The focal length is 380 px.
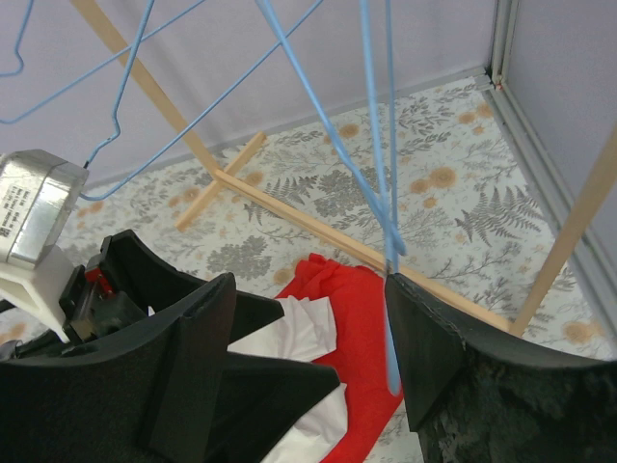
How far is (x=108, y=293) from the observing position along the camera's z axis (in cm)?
18.9

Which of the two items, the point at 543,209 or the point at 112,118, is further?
the point at 112,118

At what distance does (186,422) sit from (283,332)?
0.413 metres

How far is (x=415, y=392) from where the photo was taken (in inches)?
4.36

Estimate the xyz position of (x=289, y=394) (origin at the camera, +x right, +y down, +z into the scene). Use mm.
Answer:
(-11, 77, 183)

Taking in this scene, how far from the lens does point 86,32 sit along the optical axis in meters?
0.644

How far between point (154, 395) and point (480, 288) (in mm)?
534

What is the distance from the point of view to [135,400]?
0.069m

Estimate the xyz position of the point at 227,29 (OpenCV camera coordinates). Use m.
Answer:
(-0.150, -0.365, 0.663)

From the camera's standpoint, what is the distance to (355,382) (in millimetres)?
502

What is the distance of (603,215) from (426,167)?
268 millimetres

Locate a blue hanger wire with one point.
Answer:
(392, 371)

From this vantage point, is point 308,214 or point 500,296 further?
point 308,214

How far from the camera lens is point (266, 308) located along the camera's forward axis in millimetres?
270

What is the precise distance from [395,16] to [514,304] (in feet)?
1.737

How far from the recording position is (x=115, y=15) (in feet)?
2.052

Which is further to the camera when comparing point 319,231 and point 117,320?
point 319,231

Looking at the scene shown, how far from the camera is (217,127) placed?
0.844m
